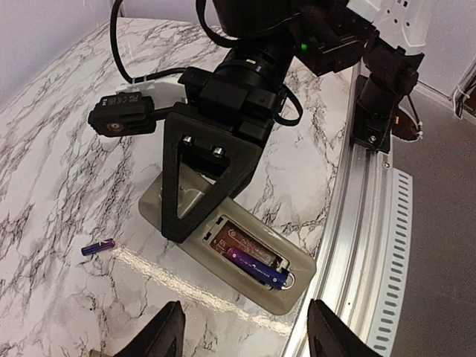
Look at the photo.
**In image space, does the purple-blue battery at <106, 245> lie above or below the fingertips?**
The purple-blue battery at <106, 245> appears above the fingertips in the picture.

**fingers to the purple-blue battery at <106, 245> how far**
Distance is 22.7 centimeters.

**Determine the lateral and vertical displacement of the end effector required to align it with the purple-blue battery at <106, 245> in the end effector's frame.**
Move the gripper 15.8 centimeters left and 8.2 centimeters down.

